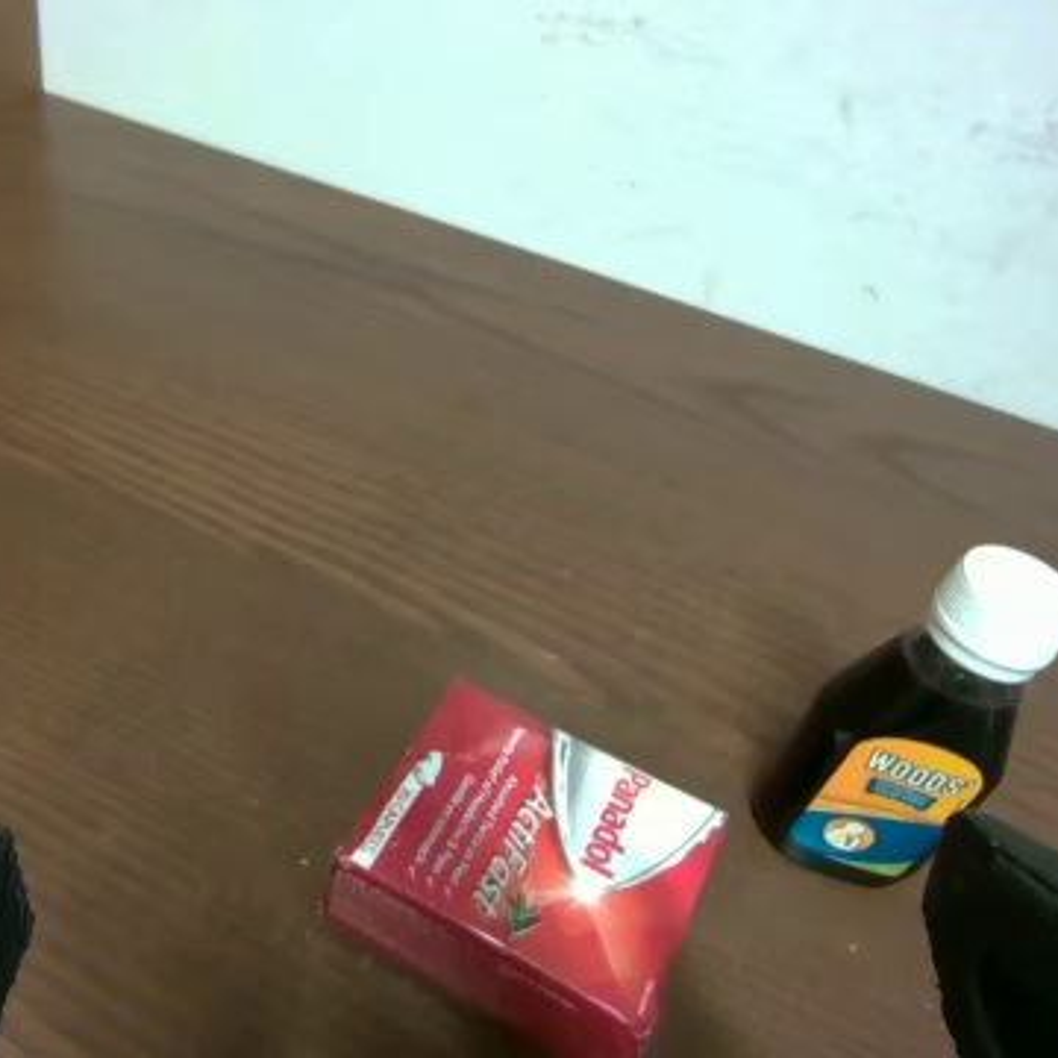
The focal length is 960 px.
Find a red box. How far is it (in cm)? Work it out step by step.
Location: (521, 862)
Endpoints: (378, 799), (674, 949)
Size in the image = √((674 − 378)² + (949 − 799)²) = 332 px
Physical size ≈ 8.2 cm
Distance from the camera = focal length × physical size / size in the image = 960 × 8.2 / 332 = 23.7 cm
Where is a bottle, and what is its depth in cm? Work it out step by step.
Location: (894, 759)
Endpoints: (863, 658), (994, 784)
Size in the image = √((994 − 863)² + (784 − 658)²) = 182 px
Physical size ≈ 4.7 cm
Distance from the camera = focal length × physical size / size in the image = 960 × 4.7 / 182 = 24.8 cm
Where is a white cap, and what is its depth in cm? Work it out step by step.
Location: (1006, 612)
Endpoints: (967, 669), (1039, 561)
Size in the image = √((1039 − 967)² + (669 − 561)²) = 130 px
Physical size ≈ 3.3 cm
Distance from the camera = focal length × physical size / size in the image = 960 × 3.3 / 130 = 24.4 cm
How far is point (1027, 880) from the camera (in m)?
0.07
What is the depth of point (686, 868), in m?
0.25
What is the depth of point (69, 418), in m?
0.40
